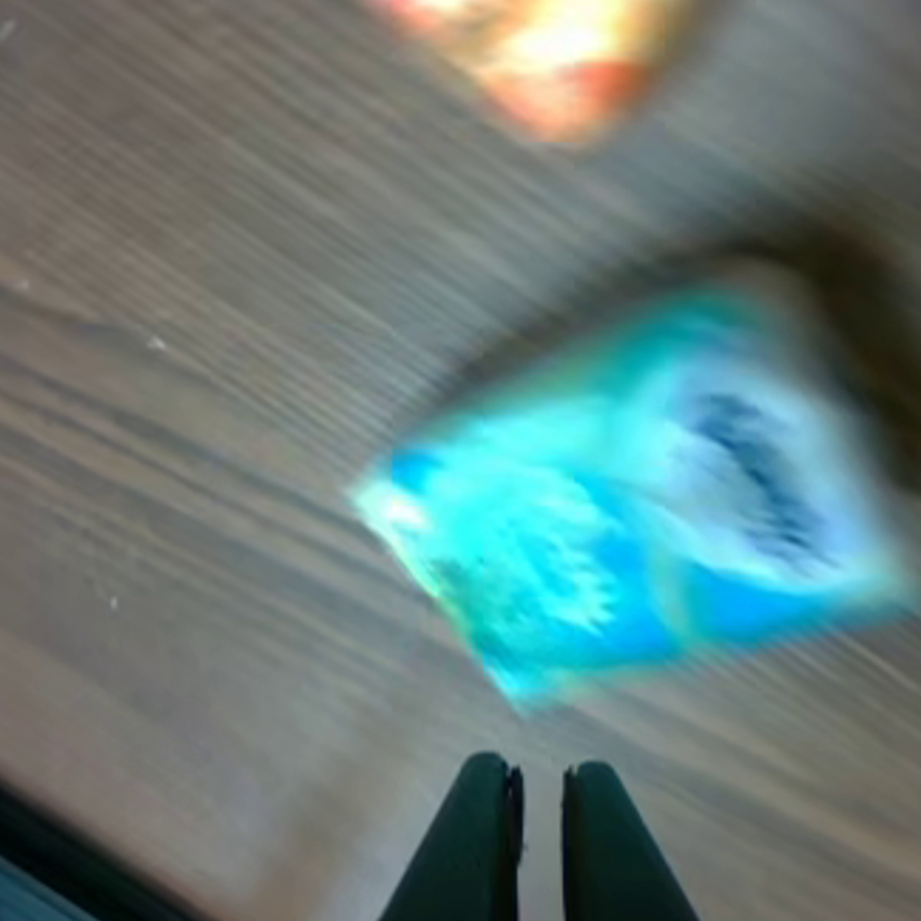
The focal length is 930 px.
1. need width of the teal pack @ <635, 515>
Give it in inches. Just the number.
2.0
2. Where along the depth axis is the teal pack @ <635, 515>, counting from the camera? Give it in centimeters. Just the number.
13.4
